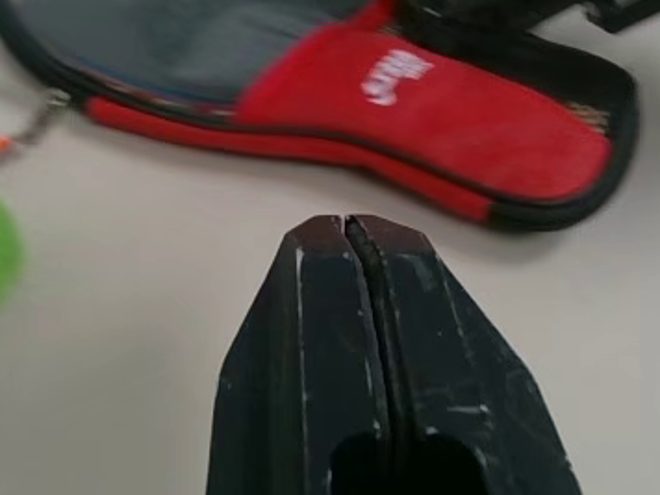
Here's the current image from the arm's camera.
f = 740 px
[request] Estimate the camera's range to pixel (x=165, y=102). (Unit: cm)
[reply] 25.5 cm, roughly.
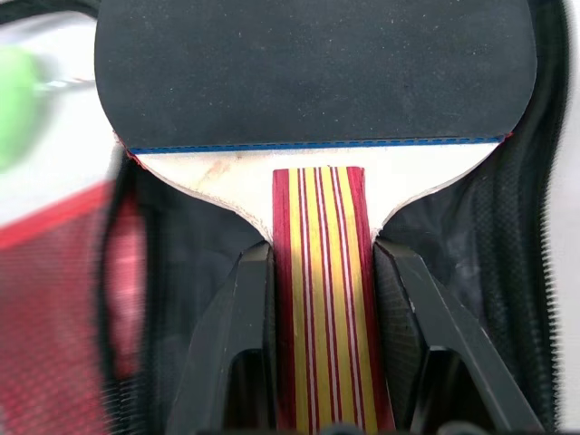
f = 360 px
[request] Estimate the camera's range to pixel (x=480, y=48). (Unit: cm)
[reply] 11.2 cm, roughly.
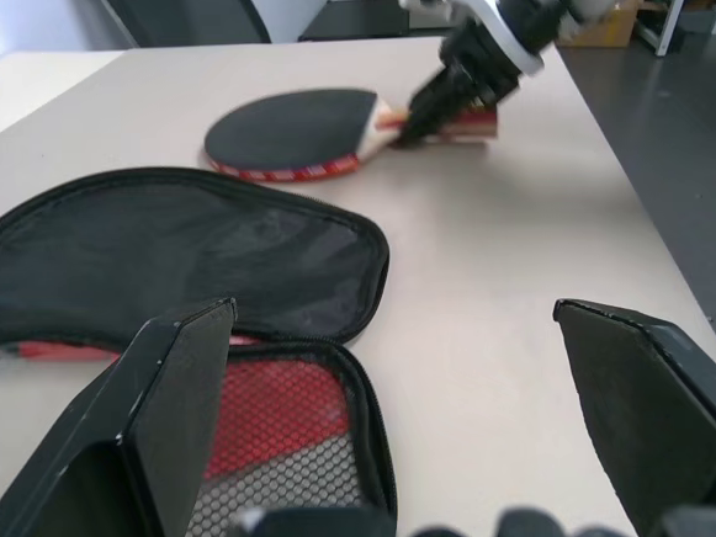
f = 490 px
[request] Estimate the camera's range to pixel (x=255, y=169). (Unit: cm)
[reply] 38.6 cm, roughly.
